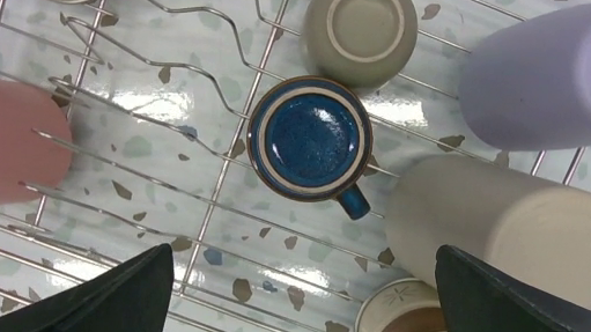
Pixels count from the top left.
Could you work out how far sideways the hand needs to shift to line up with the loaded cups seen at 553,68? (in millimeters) right: 109 mm
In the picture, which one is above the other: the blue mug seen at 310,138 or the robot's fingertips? the blue mug seen at 310,138
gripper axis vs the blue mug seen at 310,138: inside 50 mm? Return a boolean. true
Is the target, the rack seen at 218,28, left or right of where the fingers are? left
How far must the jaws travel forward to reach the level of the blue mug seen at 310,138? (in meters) 0.078 m
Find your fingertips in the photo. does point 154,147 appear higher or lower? higher
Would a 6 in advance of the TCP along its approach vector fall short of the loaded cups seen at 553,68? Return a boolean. false
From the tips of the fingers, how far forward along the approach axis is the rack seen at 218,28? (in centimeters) 20.8 cm
